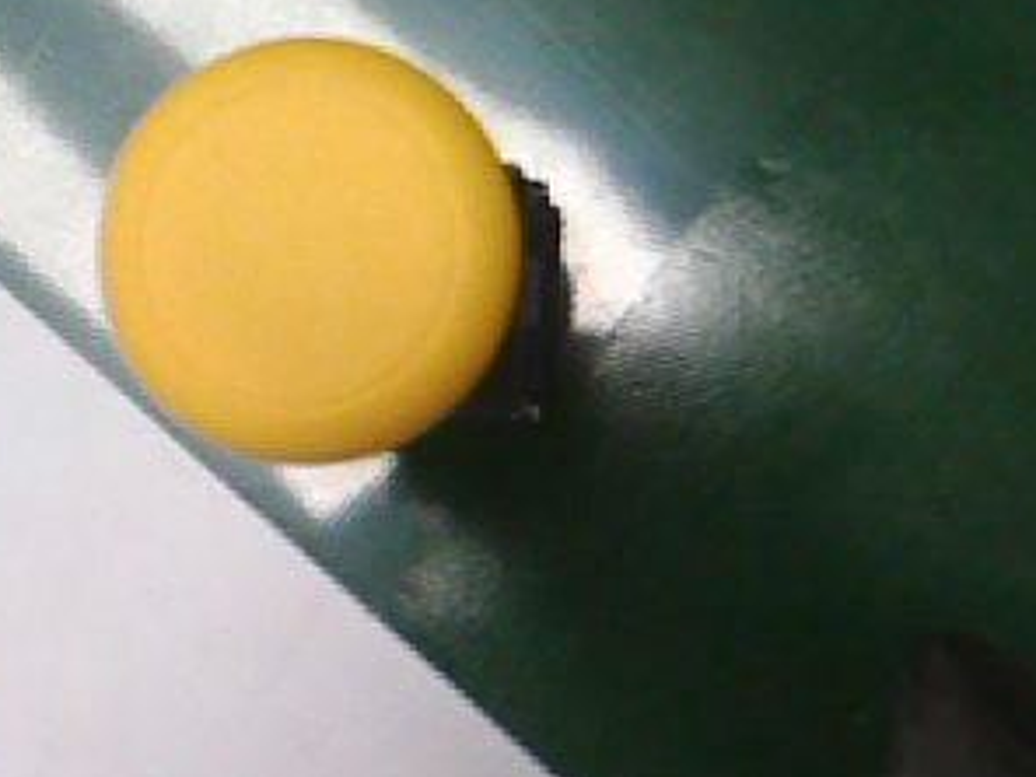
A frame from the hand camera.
Could you tell me whether the yellow button would fit into a gap 2 inches wide? Write 1 for yes and 0 for no.
1

